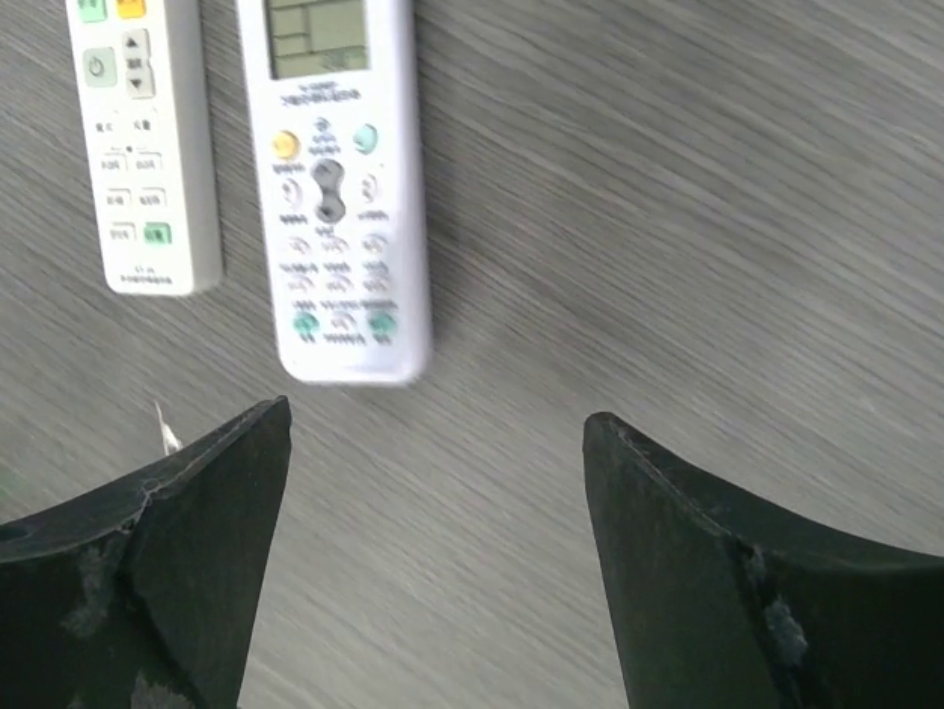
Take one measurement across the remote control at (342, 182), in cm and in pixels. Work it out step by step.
Physical size ≈ 4.9 cm
Opposite edges: (260, 188), (421, 178)
Size in the image = √((421 − 260)² + (188 − 178)²) = 161 px
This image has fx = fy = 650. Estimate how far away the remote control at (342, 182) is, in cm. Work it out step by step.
Depth = focal length × physical size / size in the image = 650 × 4.9 / 161 = 19.8 cm
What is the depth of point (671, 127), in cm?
18.2
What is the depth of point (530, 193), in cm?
19.7
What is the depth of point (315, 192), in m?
0.19
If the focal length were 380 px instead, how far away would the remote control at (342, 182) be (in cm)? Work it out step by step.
Depth = focal length × physical size / size in the image = 380 × 4.9 / 161 = 11.6 cm
